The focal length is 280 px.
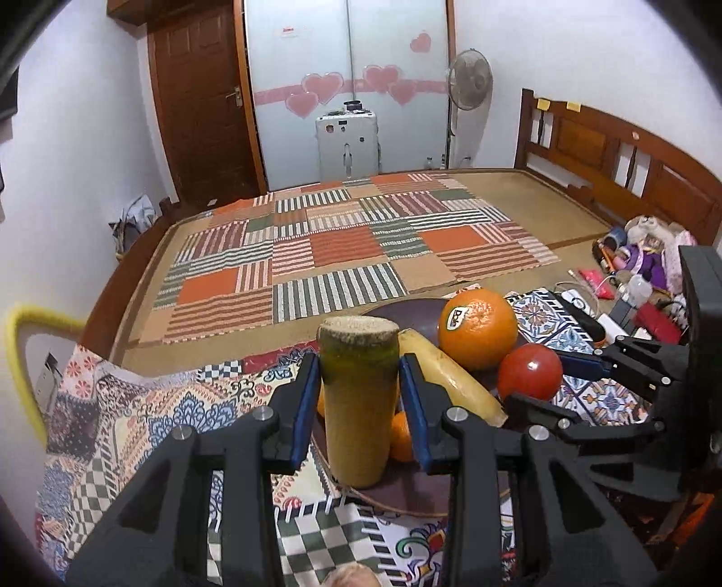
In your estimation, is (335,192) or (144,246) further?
(335,192)

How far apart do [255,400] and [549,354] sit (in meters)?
0.236

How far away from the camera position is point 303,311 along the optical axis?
56.8cm

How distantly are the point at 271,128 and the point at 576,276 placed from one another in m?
1.901

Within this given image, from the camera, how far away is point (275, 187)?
1865 mm

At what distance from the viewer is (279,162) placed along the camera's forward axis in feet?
5.774

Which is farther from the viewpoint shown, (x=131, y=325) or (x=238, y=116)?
(x=238, y=116)

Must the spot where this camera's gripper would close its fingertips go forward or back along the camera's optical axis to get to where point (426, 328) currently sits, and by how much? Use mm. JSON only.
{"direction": "forward", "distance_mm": 118}

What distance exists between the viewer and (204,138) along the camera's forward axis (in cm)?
188.5

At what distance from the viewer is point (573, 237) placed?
76.3 centimetres

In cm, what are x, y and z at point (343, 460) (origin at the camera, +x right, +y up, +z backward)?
(-1.0, -8.9, -12.7)

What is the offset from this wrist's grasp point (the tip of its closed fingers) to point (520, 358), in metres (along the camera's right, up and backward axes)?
(0.104, -0.009, -0.026)

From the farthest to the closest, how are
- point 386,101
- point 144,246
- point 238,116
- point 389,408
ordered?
point 238,116
point 386,101
point 144,246
point 389,408

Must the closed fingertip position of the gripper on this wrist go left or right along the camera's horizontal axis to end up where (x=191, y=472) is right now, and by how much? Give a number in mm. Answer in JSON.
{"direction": "left", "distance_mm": 44}

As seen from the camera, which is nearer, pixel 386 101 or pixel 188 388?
pixel 188 388

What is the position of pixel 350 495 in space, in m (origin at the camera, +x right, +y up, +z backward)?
(-0.008, -0.142, -0.156)

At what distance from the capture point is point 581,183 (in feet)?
3.165

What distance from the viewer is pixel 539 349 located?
15.5 cm

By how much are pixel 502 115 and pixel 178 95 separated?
255.9 cm

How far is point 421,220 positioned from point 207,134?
85.87 inches

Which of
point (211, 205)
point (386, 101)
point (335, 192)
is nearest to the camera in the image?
point (335, 192)

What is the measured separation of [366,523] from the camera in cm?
13.7

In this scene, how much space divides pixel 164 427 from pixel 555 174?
1.720 meters

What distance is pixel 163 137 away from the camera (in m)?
1.720

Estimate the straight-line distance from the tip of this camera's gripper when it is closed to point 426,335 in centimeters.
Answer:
12.9

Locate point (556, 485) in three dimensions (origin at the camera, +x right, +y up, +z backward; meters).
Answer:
(0.052, -0.051, -0.046)

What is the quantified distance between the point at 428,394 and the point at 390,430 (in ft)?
0.182
